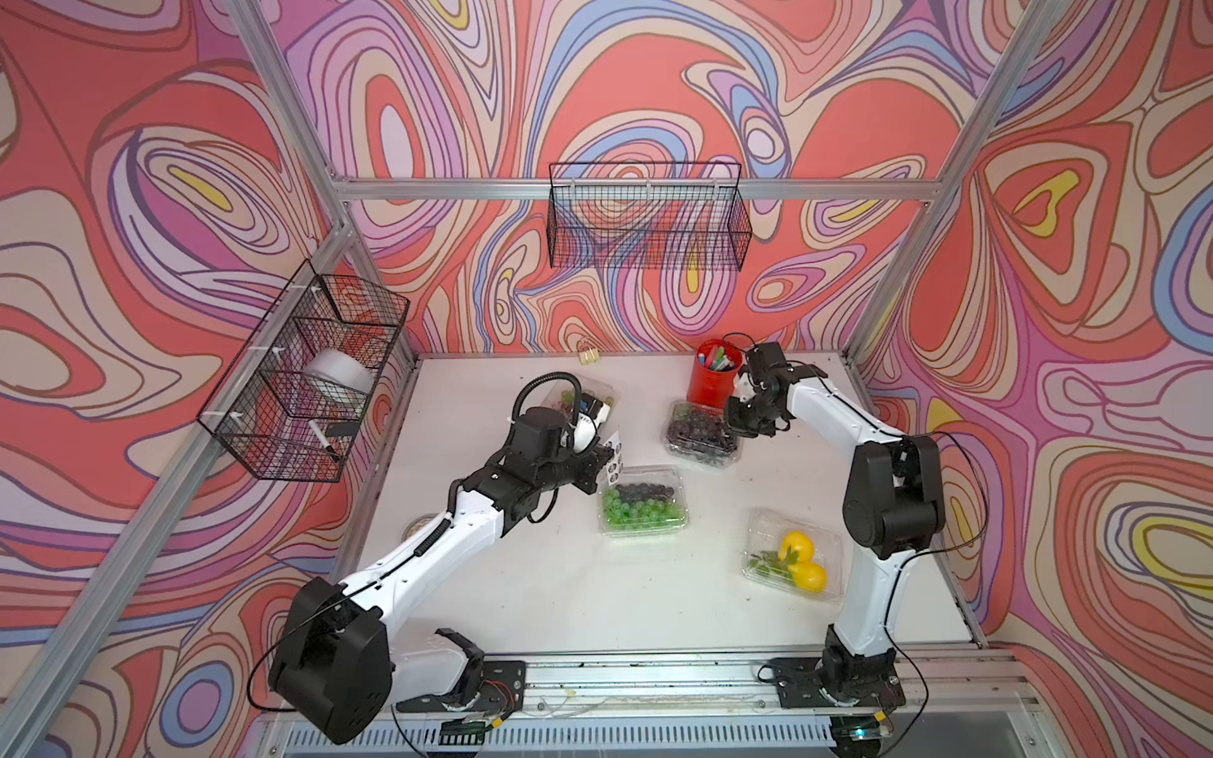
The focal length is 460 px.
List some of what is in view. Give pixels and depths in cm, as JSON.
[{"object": "clear box with lemons", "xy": [778, 554], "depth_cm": 84.9}]
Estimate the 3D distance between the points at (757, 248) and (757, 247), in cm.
0.2
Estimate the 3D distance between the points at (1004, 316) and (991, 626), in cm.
54.6
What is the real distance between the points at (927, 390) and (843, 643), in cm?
59.2
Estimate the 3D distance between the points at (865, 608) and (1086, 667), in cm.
36.8
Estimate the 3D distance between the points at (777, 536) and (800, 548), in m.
0.071
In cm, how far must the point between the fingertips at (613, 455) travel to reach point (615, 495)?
15.3
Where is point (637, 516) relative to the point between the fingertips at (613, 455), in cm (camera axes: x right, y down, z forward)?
4.5, 12.7, 7.8
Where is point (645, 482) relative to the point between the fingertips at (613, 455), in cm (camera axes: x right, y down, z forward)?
6.8, 7.6, 15.2
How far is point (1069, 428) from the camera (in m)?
0.679
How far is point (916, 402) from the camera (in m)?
1.012
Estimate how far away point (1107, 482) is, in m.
0.620
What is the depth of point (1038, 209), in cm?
71.5
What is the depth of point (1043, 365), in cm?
71.2
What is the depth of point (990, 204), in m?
0.815
